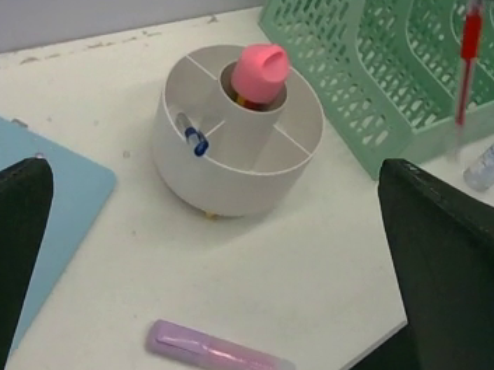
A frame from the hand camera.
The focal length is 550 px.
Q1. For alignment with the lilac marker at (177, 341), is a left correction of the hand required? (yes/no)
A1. yes

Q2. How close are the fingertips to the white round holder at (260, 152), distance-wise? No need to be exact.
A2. 35 centimeters

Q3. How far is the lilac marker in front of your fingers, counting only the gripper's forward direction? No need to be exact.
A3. 4 centimeters

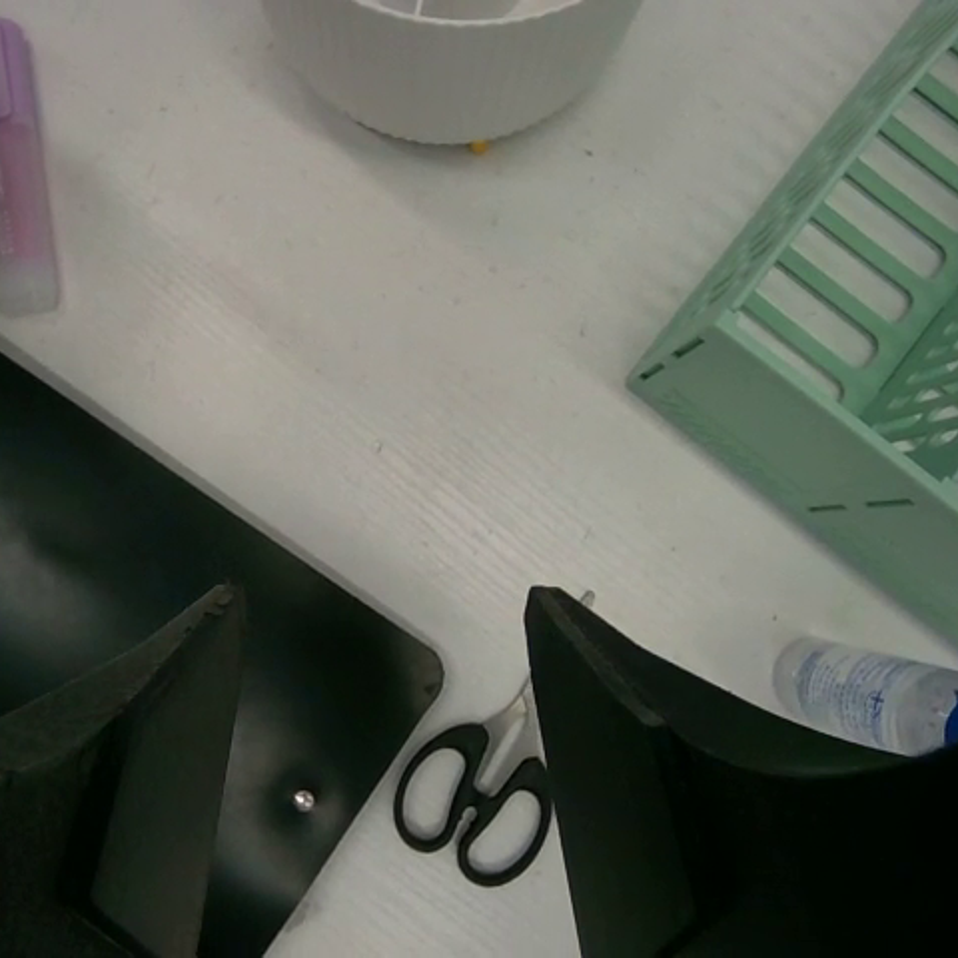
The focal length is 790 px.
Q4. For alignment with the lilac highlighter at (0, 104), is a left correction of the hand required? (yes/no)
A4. yes

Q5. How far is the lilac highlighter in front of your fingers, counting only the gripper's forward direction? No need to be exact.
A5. 24 centimeters

